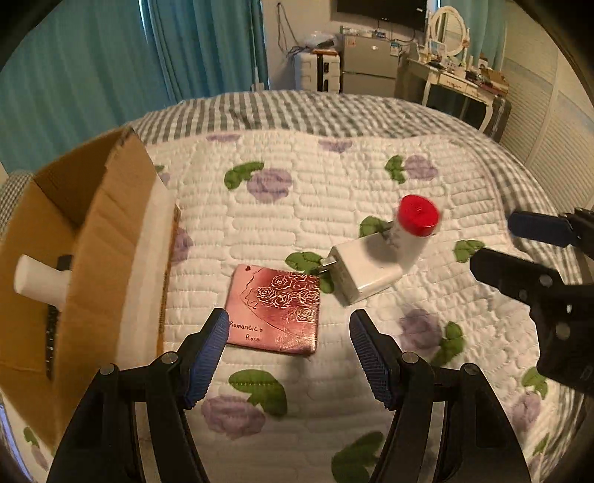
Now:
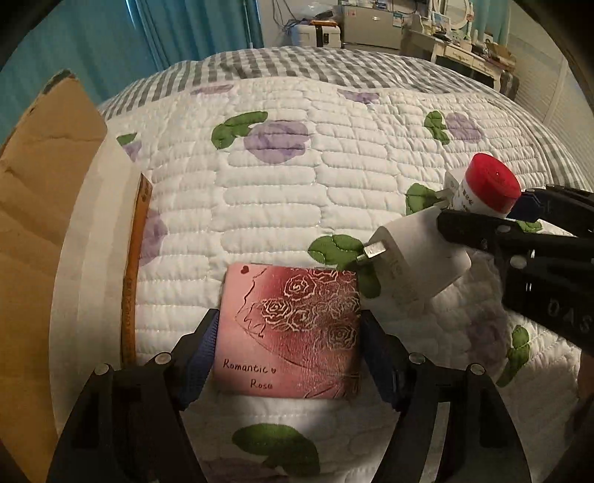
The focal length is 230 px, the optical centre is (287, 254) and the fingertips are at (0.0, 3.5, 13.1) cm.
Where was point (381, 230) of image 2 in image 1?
[333, 248]
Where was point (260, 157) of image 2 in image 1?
[257, 197]
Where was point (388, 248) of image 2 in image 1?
[337, 260]
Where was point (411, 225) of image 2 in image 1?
[355, 246]
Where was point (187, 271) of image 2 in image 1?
[206, 269]
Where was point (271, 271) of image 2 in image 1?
[264, 270]
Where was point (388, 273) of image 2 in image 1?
[338, 277]
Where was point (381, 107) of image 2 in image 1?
[351, 155]
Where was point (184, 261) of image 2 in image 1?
[204, 262]
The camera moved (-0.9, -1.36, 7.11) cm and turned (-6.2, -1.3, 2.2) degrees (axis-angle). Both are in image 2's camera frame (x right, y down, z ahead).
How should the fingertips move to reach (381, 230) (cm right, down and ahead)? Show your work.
Match in image 1: (333, 248)
Lens distortion: too large to triangulate
Depth by eye ≈ 11.7 cm
Right of the camera ≈ 5.1 cm
Down from the camera ≈ -1.3 cm
From the fingertips = (right, down, depth) - fingertips = (5.1, -1.3, 11.7) - (0.0, 3.5, 13.1) = (5.1, -4.8, -1.4) cm
Would the fingertips close on that exact spot? no
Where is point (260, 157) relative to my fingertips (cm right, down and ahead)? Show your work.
Match in image 1: (257, 197)
Lens distortion: too large to triangulate
Depth by eye ≈ 14.5 cm
Right of the camera ≈ -1.9 cm
Down from the camera ≈ -6.6 cm
From the fingertips = (right, down, depth) - fingertips = (-1.9, -6.6, 14.5) - (0.0, 3.5, 13.1) = (-1.9, -10.1, 1.4) cm
Would the fingertips close on that exact spot? no
